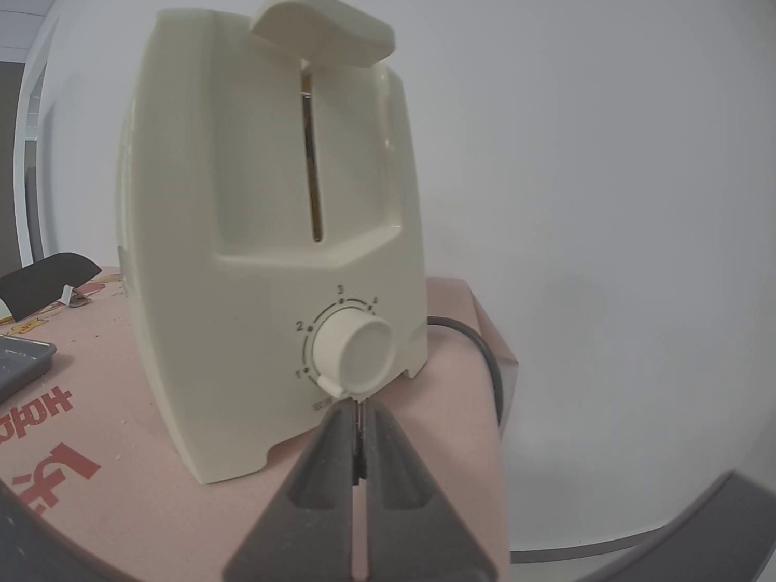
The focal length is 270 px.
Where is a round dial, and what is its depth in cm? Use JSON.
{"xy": [353, 344], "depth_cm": 8.6}
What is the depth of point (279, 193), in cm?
8.6
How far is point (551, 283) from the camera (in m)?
0.291
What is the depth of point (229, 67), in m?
0.066
